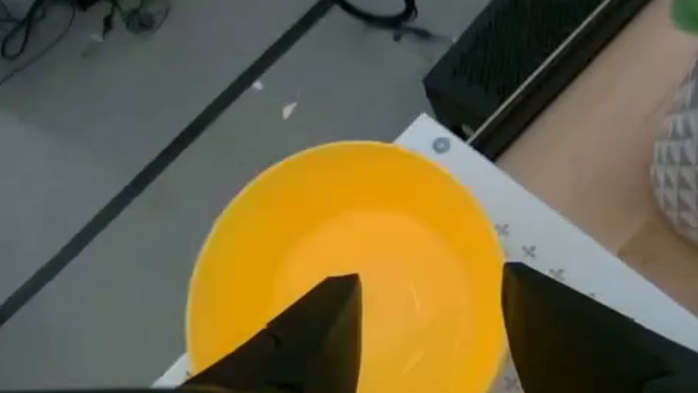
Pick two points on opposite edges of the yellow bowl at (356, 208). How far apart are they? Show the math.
Actual size ~ 11.7 cm
Opposite edges: (219, 215), (498, 370)
Size in pixels = sqrt((498 - 219)**2 + (370 - 215)**2) = 319 px
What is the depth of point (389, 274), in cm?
20.7
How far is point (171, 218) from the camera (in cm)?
151.3
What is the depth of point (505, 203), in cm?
23.1
